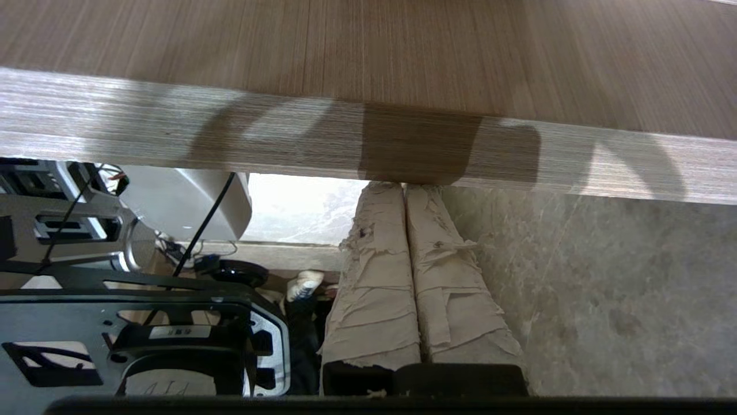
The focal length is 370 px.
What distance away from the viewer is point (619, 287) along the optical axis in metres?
0.358

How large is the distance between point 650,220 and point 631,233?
0.023 m

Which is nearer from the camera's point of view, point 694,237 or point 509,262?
point 694,237

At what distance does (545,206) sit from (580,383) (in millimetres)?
211

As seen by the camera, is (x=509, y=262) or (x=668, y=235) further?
(x=509, y=262)

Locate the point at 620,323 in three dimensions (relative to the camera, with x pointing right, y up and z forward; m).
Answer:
(0.243, -0.109, 0.355)

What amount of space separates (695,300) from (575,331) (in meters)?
0.150

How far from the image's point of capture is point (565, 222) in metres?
0.439

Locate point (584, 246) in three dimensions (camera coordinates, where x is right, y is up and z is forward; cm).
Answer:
(23.7, -3.9, 40.7)

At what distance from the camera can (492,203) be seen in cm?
63.4

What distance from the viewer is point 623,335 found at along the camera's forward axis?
1.154 feet

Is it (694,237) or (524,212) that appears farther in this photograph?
(524,212)

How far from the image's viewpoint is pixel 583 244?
40.7 centimetres

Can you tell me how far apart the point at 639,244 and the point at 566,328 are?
0.149 meters

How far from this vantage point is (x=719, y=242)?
268 millimetres

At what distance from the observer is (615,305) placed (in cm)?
36.2

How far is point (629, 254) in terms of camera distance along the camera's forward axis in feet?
1.134
